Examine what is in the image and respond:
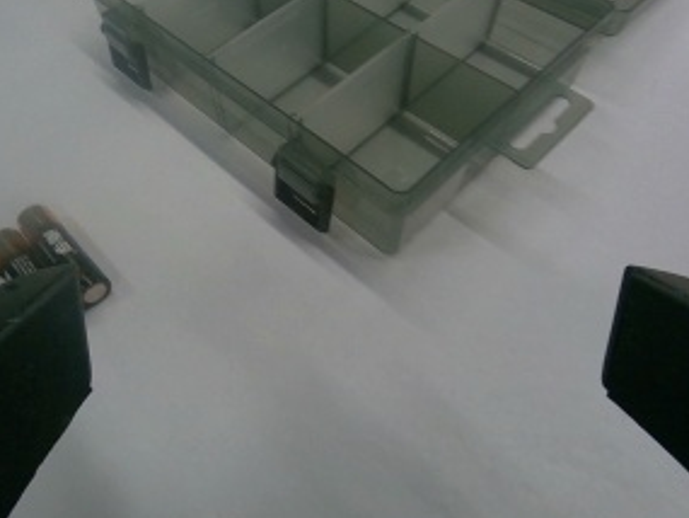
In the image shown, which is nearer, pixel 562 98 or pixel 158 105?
pixel 562 98

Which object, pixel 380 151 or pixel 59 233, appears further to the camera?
pixel 380 151

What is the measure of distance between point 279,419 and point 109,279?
0.09m

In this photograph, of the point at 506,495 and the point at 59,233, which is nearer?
the point at 506,495

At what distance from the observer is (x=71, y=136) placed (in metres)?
0.24

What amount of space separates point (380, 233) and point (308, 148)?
0.130 ft

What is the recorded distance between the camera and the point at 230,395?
17.8 centimetres

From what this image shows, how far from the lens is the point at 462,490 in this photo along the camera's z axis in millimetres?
166

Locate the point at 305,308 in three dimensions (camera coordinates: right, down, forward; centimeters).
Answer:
(-1.5, 1.8, 19.4)

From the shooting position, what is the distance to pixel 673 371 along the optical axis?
0.08 metres

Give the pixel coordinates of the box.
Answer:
(339,68)

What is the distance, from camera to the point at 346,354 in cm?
18.6

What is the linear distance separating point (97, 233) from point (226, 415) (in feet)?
0.31

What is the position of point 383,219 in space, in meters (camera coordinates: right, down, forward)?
(0.013, -0.014, 0.181)

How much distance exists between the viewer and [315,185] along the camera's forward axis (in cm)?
18.3

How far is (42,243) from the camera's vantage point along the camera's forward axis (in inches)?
7.48

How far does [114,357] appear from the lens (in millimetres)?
184

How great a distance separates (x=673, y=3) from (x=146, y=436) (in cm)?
31.5
